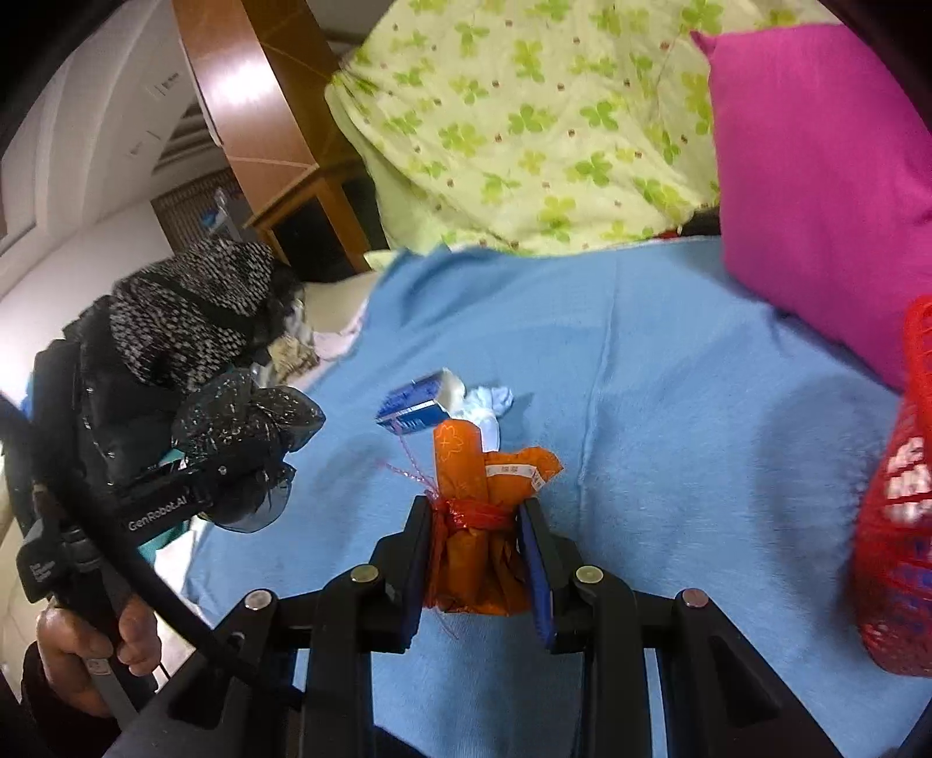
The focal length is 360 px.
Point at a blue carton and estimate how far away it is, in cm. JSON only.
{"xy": [422, 403], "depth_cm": 35.8}
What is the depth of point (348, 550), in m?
0.295
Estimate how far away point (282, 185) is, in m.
0.872
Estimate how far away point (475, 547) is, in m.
0.107
